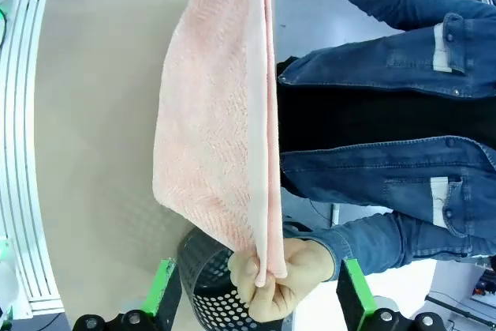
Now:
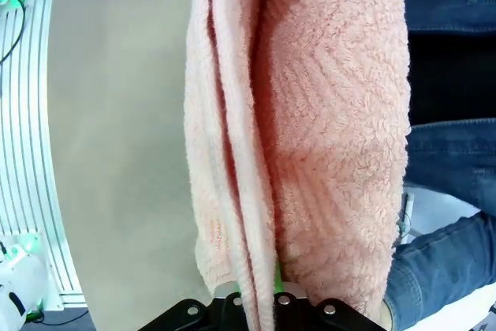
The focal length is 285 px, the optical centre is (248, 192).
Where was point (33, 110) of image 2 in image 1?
[9, 120]
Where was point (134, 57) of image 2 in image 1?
[113, 78]
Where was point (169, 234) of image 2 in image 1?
[138, 231]
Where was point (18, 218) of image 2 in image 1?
out of view
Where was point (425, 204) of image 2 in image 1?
[348, 212]
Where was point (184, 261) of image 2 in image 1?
[151, 256]
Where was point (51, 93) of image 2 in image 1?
[38, 104]
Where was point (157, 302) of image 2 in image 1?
[127, 296]
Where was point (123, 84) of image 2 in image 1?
[103, 101]
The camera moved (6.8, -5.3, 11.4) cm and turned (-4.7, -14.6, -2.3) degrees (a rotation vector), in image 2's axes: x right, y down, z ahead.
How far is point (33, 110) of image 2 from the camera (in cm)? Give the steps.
In image 1: (9, 120)
Lens distortion: too large to triangulate
Depth ≈ 52.5 cm
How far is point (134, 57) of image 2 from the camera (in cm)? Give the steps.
In image 1: (113, 78)
Lens distortion: too large to triangulate
Depth ≈ 44.6 cm
